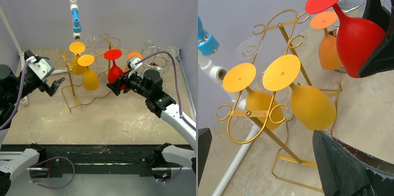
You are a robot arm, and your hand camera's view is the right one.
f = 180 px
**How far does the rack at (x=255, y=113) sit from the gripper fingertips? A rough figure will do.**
0.15m

